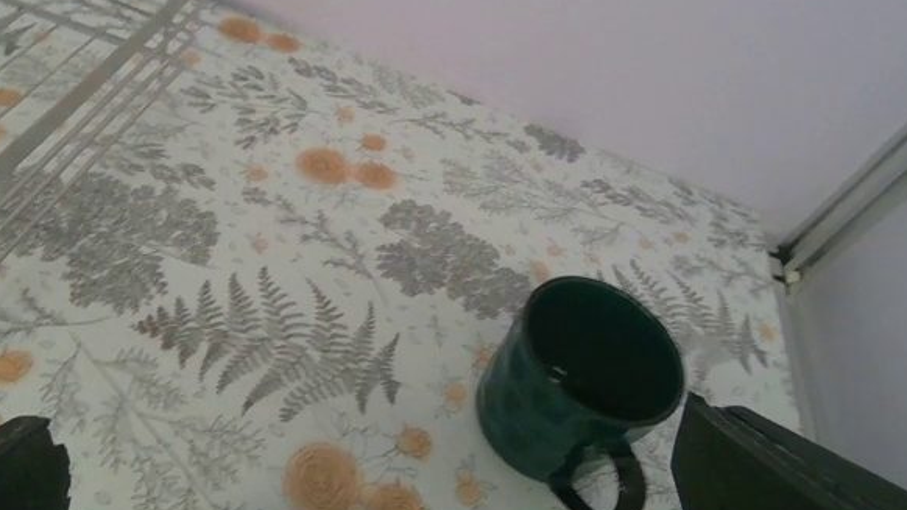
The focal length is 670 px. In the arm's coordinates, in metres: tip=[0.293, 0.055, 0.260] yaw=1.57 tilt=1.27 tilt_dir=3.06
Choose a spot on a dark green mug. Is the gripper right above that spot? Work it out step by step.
Dark green mug: at (603, 367)
Spot straight below the gripper: below the image
Error right in the image ≈ 0.190 m
Error up in the image ≈ 0.183 m
Image right, in the arm's axes = (cos(yaw), sin(yaw)) = (cos(1.57), sin(1.57)) = (0.001, 1.000)
Image up, in the arm's axes = (-sin(yaw), cos(yaw)) = (-1.000, 0.001)
Move = error right · image right + error up · image up = 0.190 · (0.001, 1.000) + 0.183 · (-1.000, 0.001) = (-0.183, 0.190) m
New position = tip + move = (0.293, 0.055) + (-0.183, 0.190) = (0.110, 0.245) m
Length of the move = √((-0.183)² + 0.190²) = 0.264 m
Lined up (within 0.02 m)? 0.264 ≥ 0.02, so no
